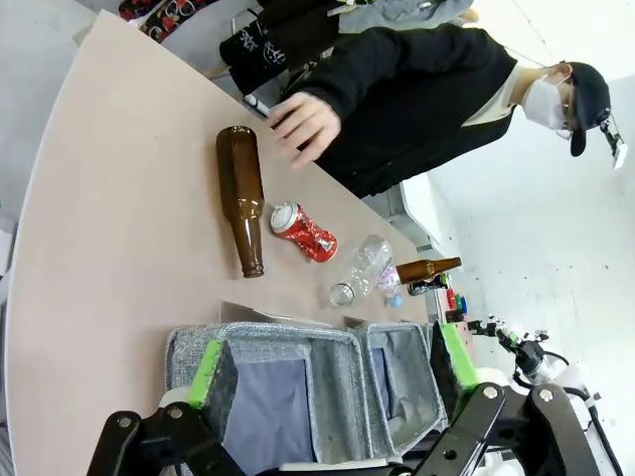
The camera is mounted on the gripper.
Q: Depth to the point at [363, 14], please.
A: Approximately 122.3 centimeters
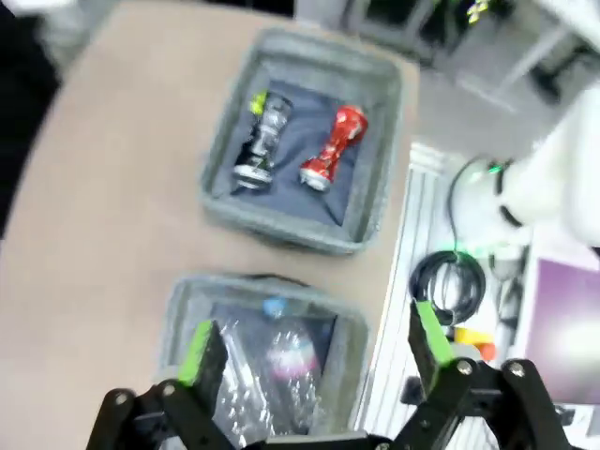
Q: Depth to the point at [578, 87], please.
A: Approximately 170.1 centimeters
